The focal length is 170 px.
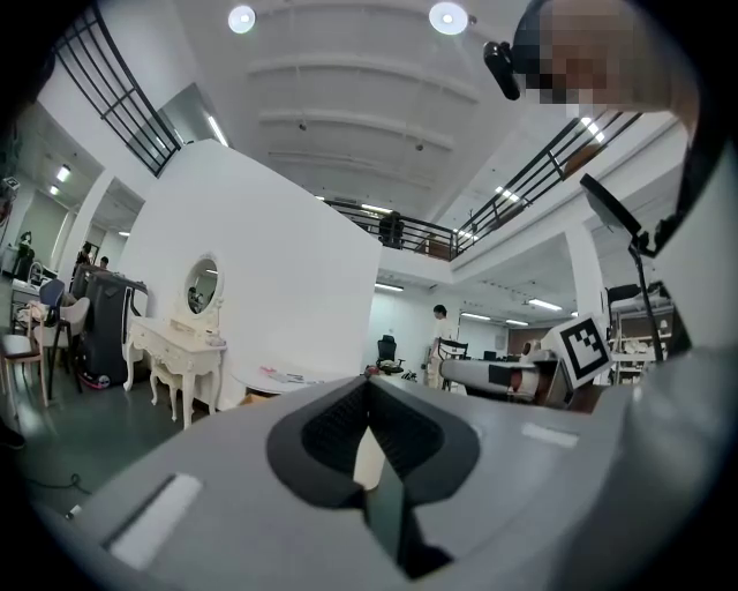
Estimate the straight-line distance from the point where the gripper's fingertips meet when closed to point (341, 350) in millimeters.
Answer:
1423

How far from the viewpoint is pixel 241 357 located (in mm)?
1316

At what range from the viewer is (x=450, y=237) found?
3766 mm

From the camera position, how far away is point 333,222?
5.453ft

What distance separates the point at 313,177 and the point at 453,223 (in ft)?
17.86

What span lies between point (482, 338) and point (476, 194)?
5117 millimetres

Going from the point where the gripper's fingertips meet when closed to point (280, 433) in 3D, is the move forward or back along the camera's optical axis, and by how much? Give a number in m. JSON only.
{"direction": "back", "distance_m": 0.058}

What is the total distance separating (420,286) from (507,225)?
2.92 meters

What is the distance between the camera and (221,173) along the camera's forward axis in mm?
1607

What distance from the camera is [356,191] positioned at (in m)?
5.59

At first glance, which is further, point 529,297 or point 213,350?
point 529,297

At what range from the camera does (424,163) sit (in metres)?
4.26

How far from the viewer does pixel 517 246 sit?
1819 mm

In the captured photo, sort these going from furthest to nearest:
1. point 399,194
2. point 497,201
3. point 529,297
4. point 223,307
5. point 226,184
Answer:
point 399,194, point 529,297, point 497,201, point 226,184, point 223,307

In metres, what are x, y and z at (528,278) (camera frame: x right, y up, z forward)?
(3.341, 0.341, 2.834)

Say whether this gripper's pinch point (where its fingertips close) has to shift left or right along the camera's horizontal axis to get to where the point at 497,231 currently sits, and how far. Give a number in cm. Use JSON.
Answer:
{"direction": "right", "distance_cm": 186.0}

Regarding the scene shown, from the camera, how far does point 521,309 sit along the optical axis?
471.3cm

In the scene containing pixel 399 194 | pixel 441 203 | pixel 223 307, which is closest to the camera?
pixel 223 307

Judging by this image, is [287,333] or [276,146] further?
[276,146]

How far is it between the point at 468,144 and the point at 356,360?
521.4 cm

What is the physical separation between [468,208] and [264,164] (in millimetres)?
6936

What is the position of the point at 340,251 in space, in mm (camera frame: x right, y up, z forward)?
(-247, 419, 1614)

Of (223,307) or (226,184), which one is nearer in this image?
(223,307)

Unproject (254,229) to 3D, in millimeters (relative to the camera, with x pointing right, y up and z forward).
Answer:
(-1147, 676, 1540)

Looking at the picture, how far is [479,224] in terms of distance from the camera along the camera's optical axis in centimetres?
327.1

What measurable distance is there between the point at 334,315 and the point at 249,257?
3.312ft

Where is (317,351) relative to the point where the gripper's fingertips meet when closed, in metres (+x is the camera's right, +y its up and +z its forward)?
(-0.427, -0.427, 1.311)
